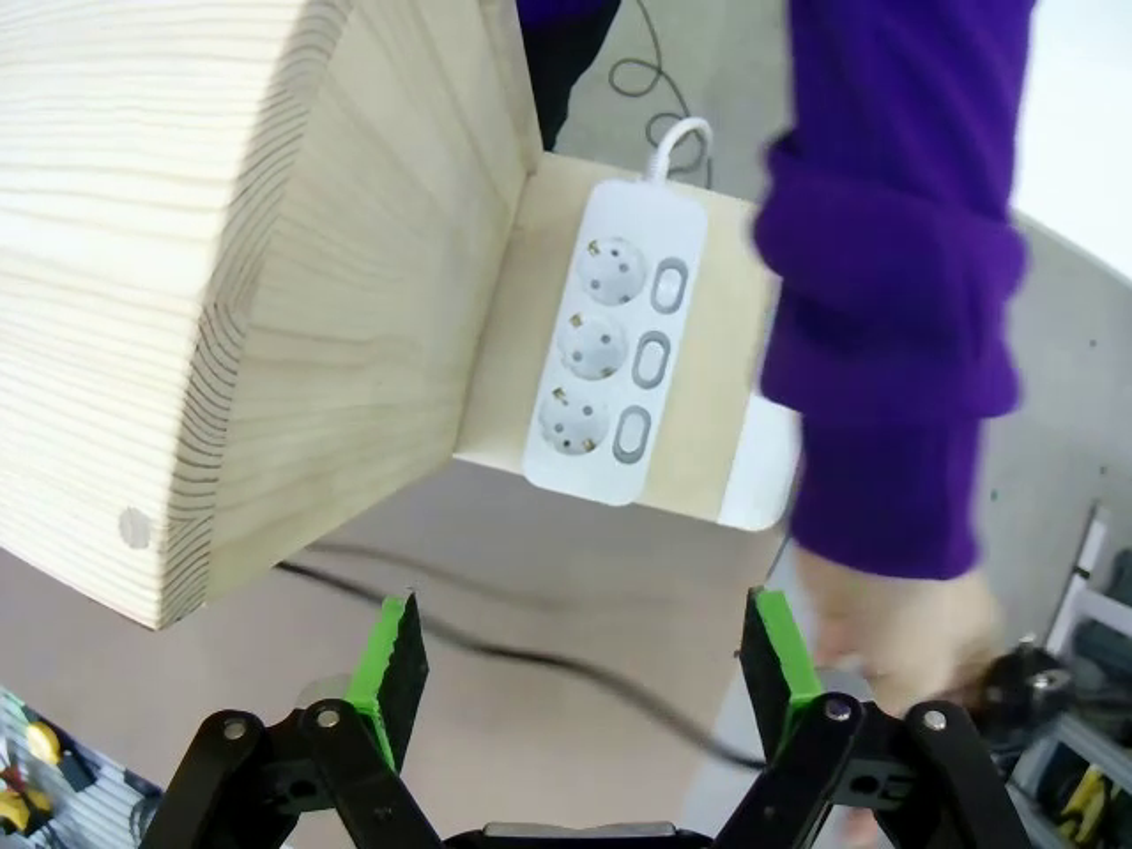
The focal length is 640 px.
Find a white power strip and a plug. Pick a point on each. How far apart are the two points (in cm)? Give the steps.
White power strip: at (630, 283), depth ≈ 34.0 cm
Plug: at (575, 420), depth ≈ 34.6 cm
Gap in the image plane ≈ 8.0 cm
Depth gap = 34.6 - 34.0 = 0.6 cm
Straight-line distance = √(gap in the image plane² + depth gap²) = √(8.0² + 0.6²) = 8.0 cm
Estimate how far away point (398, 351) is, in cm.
22.0
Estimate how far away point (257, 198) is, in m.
0.101
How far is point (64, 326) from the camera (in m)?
0.096
